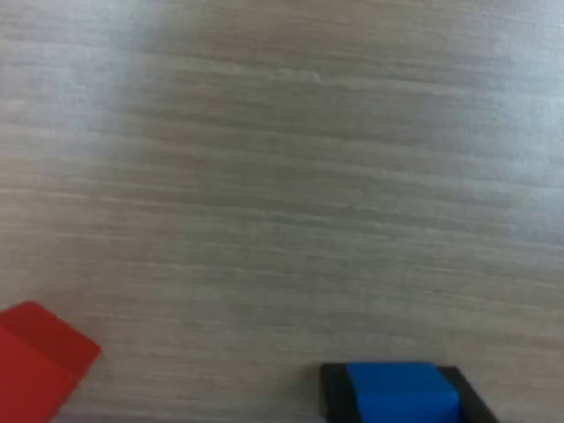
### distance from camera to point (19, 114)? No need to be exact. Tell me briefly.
From where the picture was taken, point (19, 114) is about 6 in away.

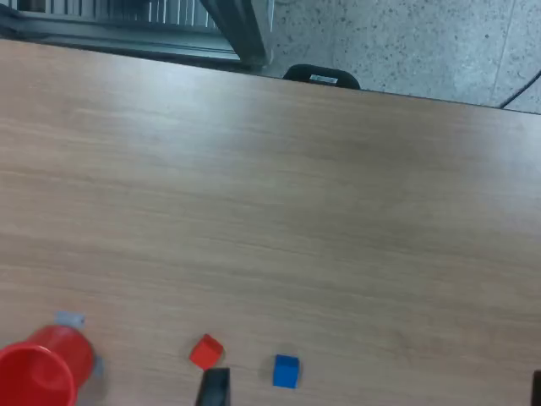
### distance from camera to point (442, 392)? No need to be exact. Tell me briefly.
From where the picture was taken, point (442, 392) is about 23 in away.

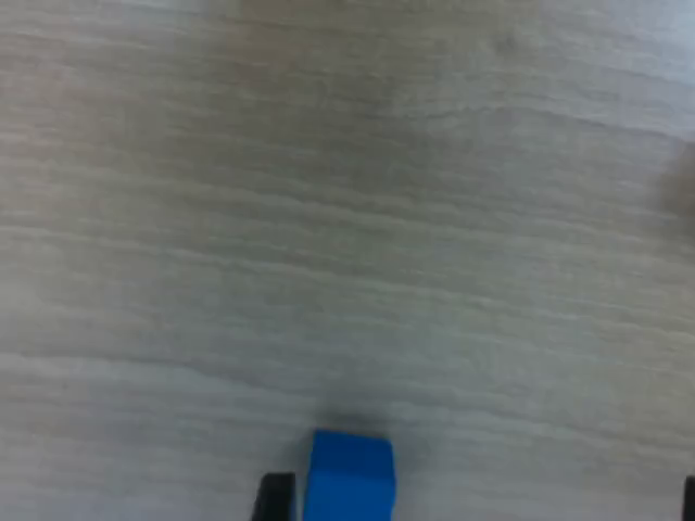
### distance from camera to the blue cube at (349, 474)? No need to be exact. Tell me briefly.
From where the picture was taken, the blue cube at (349, 474) is about 8 in away.

